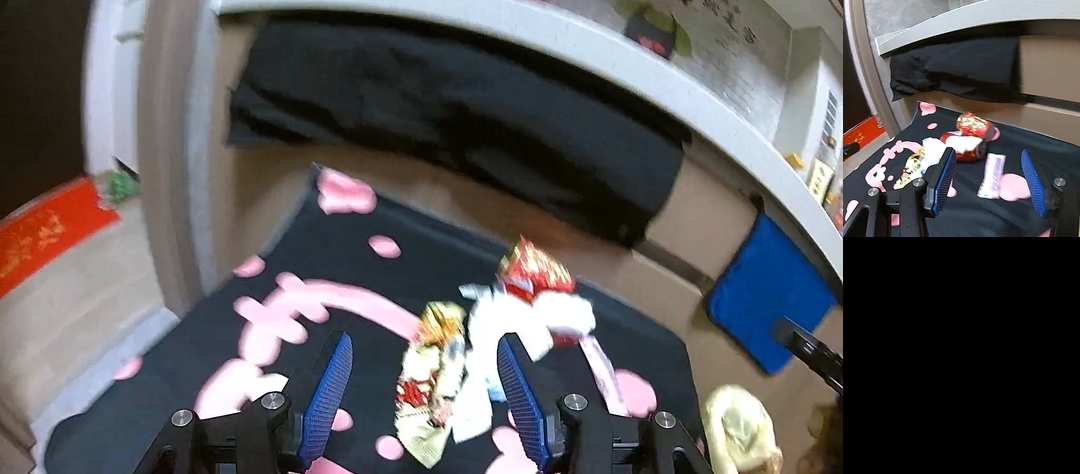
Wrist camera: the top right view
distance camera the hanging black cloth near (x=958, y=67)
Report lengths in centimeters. Approximately 36.5 cm.
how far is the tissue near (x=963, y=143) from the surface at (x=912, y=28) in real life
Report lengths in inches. Approximately 15.5 in.
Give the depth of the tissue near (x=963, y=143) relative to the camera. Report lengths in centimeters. Approximately 33.9 cm.
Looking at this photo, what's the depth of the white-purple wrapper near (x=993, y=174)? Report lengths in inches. Approximately 12.3 in.
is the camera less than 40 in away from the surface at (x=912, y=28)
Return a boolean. True
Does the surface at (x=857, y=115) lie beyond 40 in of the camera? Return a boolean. True
